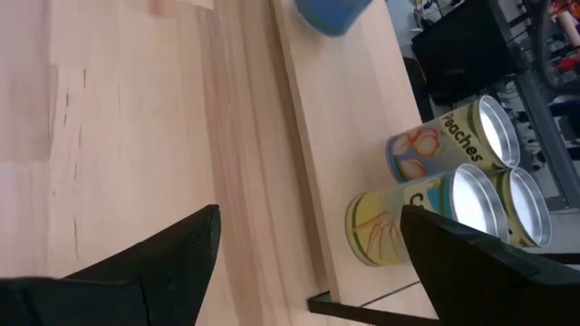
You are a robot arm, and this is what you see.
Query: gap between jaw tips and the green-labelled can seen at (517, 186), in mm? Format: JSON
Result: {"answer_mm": 226}
